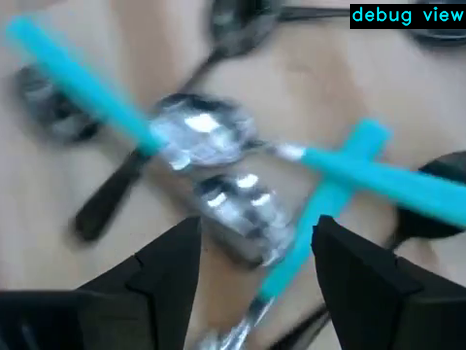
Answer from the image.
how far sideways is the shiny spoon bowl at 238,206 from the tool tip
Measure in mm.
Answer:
Probably 5 millimeters left.
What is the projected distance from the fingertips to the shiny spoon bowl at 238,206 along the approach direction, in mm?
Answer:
Roughly 48 millimeters.
